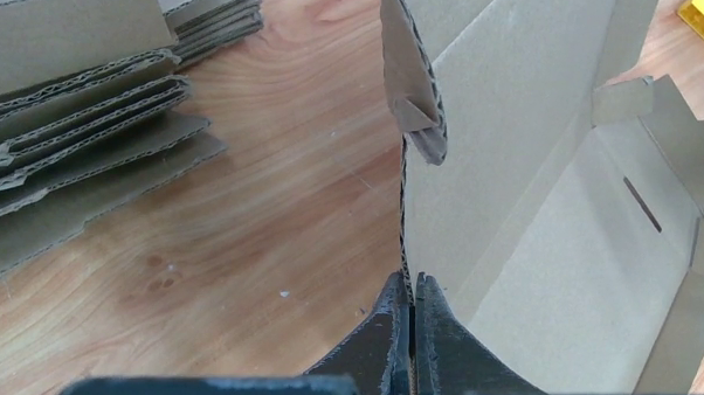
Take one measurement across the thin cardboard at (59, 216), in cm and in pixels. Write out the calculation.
Real span ≈ 1.6 cm
Opposite edges: (47, 195), (70, 237)
Span in the image = √((70 - 47)² + (237 - 195)²) = 48 px
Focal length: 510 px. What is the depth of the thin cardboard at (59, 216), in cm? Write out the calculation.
Depth = focal length · real span / span in the image = 510 · 1.6 / 48 = 17.0 cm
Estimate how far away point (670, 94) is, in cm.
30.7
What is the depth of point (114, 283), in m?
0.212
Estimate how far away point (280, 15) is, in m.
0.274
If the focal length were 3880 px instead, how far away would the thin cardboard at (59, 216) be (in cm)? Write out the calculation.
Depth = focal length · real span / span in the image = 3880 · 1.6 / 48 = 129.3 cm
